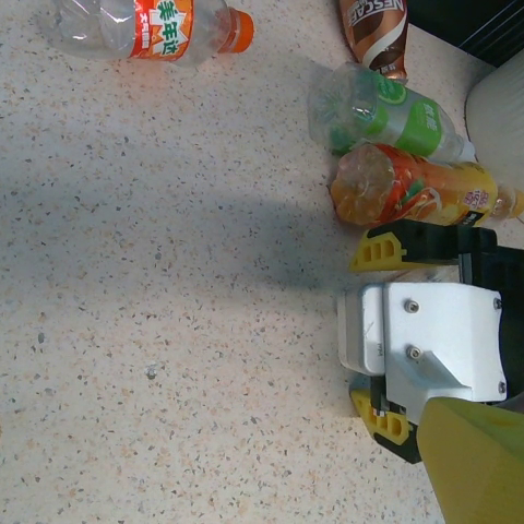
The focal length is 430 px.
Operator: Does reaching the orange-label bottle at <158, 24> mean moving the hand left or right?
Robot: Left.
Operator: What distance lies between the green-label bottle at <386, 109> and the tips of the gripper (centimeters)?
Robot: Estimated at 31.7 cm.
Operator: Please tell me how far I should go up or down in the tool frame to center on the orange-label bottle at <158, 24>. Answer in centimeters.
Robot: Go 8.5 cm up.
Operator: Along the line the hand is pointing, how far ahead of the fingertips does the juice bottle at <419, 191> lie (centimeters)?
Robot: 23.3 cm.
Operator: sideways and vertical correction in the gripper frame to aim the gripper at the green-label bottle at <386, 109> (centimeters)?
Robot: It's 13.9 cm right and 2.9 cm up in the gripper's frame.
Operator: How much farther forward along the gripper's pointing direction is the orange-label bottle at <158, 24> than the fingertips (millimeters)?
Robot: About 241 mm, forward only.
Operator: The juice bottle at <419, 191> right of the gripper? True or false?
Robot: True
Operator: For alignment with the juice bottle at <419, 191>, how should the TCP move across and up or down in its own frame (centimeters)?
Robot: In gripper coordinates, pointing the fingers straight at the juice bottle at <419, 191> calls for a shift of 15.4 cm right and 2.2 cm down.
